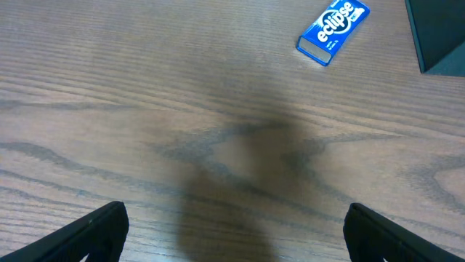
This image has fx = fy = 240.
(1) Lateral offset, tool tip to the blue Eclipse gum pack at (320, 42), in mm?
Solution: 83 mm right
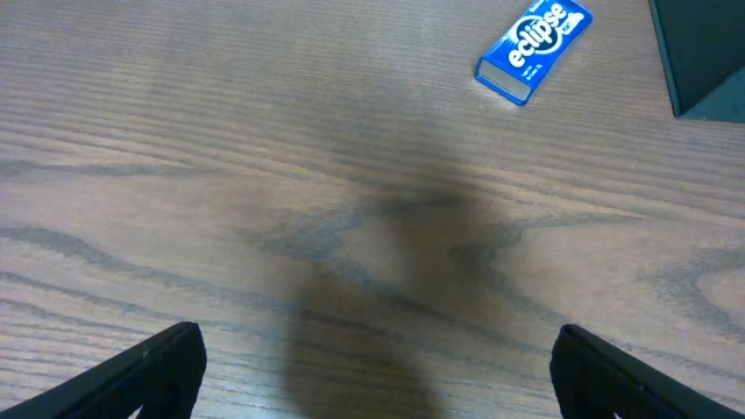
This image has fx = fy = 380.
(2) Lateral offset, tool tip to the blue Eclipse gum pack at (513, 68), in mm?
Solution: 83 mm right
